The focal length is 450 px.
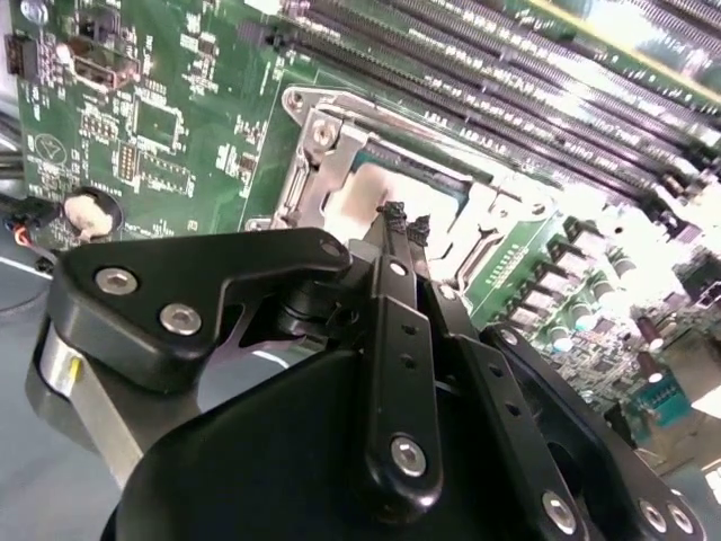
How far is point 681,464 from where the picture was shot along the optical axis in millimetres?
195

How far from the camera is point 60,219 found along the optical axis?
0.635 ft

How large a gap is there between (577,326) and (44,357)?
180mm

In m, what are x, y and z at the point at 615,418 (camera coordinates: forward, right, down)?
(0.218, 0.127, 0.074)

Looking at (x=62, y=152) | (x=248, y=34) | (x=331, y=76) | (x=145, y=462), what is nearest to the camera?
(x=145, y=462)

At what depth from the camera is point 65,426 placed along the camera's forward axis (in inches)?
3.13

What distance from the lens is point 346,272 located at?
113 millimetres

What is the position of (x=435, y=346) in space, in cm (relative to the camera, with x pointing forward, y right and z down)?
(10.7, 1.8, 1.9)

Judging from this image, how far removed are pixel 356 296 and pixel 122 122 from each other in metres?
0.117

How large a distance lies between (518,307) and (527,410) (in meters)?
0.106

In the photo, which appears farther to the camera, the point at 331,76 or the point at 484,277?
the point at 484,277

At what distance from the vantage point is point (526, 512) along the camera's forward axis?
2.44 inches

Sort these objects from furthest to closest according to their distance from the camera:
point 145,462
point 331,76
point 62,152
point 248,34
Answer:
point 62,152
point 331,76
point 248,34
point 145,462

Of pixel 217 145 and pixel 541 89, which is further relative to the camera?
pixel 217 145

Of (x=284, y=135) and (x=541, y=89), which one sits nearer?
(x=541, y=89)

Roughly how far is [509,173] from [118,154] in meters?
0.146

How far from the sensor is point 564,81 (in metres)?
0.135

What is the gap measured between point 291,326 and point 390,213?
2.63 inches

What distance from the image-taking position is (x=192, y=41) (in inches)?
5.63

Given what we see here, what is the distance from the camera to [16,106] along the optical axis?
0.596ft

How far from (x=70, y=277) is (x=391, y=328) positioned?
0.184 ft

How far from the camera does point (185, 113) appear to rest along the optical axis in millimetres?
158

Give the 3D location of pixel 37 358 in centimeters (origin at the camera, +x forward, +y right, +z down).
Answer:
(7.7, -5.6, 1.6)
